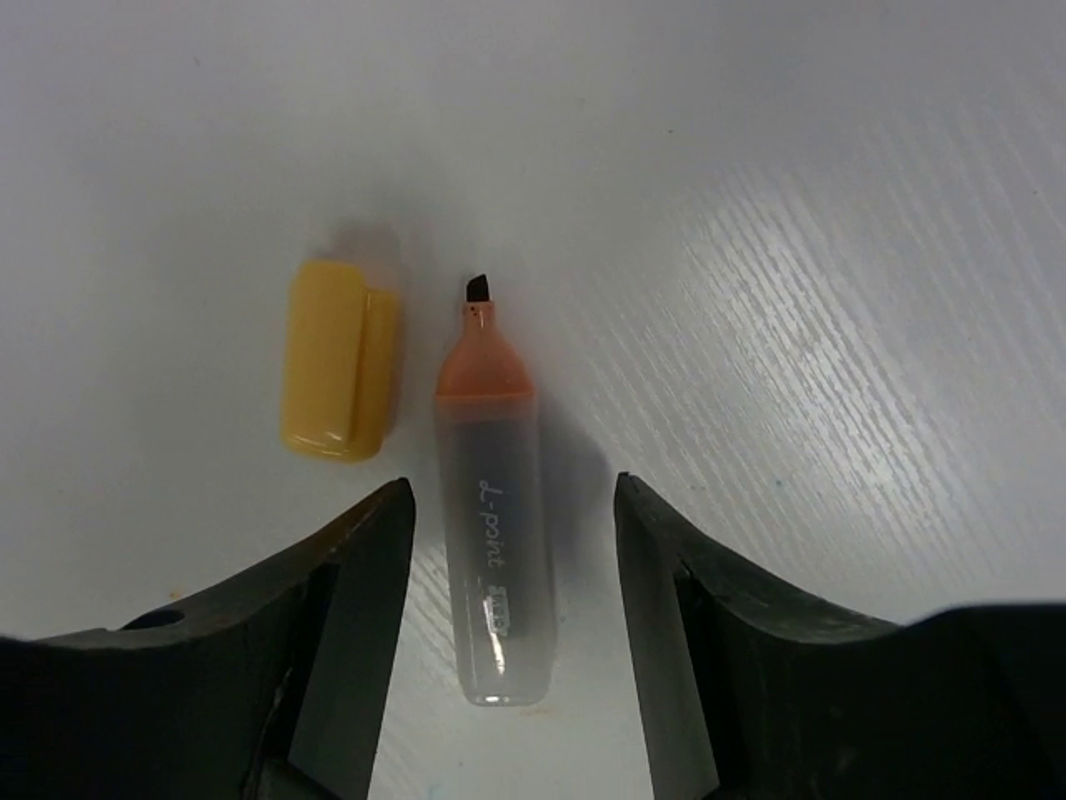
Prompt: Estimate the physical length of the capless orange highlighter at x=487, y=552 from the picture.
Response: 105 mm

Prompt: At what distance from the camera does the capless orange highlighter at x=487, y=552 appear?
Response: 151 mm

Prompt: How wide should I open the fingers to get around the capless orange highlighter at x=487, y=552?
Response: 22 mm

